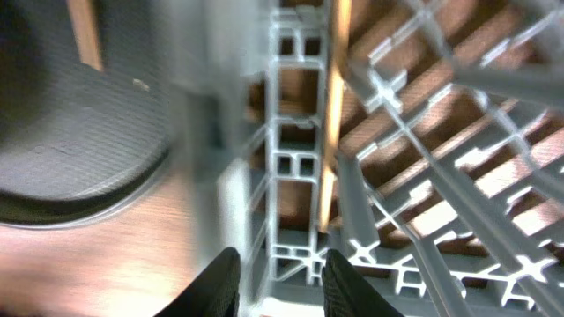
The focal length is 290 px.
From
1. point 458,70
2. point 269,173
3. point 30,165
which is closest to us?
point 458,70

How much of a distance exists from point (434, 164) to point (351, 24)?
8.7cm

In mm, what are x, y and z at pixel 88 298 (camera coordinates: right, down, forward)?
(-183, 134, 271)

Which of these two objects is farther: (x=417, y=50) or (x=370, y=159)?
(x=370, y=159)

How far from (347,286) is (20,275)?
34.5 centimetres

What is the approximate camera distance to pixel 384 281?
0.654ft

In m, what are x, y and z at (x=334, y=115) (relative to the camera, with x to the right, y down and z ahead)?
(0.029, -0.022, 0.149)

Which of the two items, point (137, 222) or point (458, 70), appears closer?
point (458, 70)

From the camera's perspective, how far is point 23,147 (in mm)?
215

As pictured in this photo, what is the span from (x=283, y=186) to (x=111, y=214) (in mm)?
128

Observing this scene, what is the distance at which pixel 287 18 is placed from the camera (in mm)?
142

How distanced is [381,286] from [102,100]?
0.749 feet

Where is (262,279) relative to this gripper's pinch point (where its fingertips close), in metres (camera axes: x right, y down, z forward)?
(-0.011, 0.042, 0.086)

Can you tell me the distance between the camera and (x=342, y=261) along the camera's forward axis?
8.1 centimetres

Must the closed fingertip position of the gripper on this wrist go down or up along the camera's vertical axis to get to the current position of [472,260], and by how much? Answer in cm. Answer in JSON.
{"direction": "down", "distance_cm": 3.2}

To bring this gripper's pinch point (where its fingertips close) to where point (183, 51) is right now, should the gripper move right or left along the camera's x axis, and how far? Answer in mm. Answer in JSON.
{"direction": "left", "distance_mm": 57}

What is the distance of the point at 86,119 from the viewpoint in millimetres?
198

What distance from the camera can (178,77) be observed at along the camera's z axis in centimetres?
17.8

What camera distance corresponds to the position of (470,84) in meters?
0.121

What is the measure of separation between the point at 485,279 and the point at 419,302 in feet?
0.149

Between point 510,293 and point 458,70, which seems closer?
point 458,70

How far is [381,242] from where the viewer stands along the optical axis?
0.627ft

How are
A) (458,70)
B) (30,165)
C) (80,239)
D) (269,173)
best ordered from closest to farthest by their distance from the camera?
1. (458,70)
2. (269,173)
3. (30,165)
4. (80,239)

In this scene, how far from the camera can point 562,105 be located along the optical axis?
0.075 metres

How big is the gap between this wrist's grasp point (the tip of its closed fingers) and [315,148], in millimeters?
82

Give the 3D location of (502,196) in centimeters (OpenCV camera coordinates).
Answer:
(12.4, 2.2, 15.8)

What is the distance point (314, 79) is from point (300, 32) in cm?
2.6
